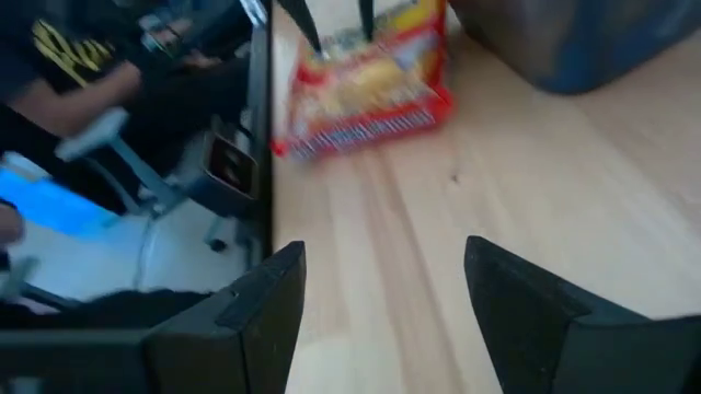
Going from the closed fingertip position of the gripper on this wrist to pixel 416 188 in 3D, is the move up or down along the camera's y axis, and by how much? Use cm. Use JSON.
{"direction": "up", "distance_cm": 2.3}

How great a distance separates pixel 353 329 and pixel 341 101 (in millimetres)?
137

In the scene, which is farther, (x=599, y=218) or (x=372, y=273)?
(x=372, y=273)

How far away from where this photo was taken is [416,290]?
16.5 cm

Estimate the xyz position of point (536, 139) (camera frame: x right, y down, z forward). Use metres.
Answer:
(0.090, -0.028, 0.170)

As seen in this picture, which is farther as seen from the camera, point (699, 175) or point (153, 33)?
point (153, 33)

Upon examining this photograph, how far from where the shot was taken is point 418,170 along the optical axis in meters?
0.200

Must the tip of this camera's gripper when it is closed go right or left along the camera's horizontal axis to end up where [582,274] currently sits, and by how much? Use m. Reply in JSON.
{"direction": "right", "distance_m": 0.076}

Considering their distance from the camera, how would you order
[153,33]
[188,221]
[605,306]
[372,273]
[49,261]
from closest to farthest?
[605,306] < [372,273] < [153,33] < [188,221] < [49,261]

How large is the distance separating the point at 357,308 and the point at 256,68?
32.3 centimetres

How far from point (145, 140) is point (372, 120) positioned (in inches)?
43.11

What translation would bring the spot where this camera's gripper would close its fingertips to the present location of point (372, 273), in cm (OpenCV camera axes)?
(0.1, 2.0, 7.3)

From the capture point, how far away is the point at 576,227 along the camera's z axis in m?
0.141

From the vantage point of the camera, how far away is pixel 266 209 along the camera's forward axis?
259mm

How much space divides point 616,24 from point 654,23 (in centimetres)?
1.9

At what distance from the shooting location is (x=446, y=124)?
20.6 cm

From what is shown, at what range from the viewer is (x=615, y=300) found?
0.122 meters

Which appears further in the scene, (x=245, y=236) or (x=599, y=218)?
(x=245, y=236)

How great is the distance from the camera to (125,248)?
2.022m

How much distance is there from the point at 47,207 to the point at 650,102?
3338 mm

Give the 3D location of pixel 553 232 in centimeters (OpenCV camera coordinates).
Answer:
(8.3, 1.5, 14.4)

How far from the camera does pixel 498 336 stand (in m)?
0.086

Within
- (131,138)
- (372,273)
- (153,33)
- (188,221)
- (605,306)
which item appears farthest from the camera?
(188,221)

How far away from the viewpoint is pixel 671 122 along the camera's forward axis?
141 mm

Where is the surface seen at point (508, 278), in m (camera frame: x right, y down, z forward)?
(0.036, 0.018, 0.080)

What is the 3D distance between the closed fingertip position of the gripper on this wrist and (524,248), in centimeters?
7.3

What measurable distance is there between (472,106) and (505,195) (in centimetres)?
6.3
